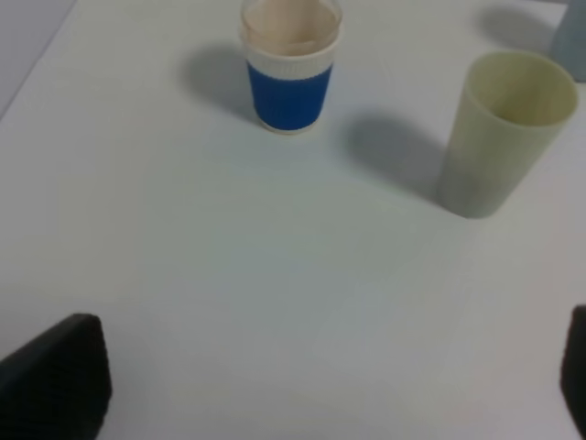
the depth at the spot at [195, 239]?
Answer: Approximately 38.5 cm.
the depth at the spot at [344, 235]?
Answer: Approximately 39.5 cm.
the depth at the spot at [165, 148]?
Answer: Approximately 43.8 cm.
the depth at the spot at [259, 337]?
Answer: Approximately 34.2 cm.
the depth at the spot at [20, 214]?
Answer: Approximately 39.1 cm.
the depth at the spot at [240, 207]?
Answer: Approximately 40.5 cm.
